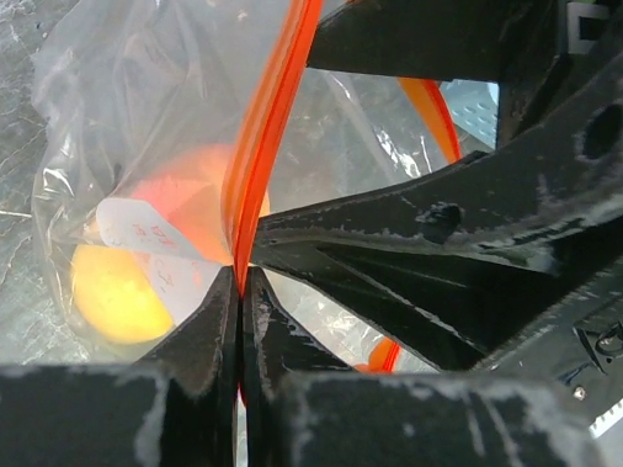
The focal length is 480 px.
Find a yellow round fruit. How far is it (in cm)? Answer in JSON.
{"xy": [116, 300], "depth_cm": 33.0}
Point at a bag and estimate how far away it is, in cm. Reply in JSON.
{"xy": [171, 80], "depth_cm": 34.9}
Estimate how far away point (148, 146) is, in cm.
34.6
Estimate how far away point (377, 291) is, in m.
0.136
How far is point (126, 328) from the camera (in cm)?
33.4
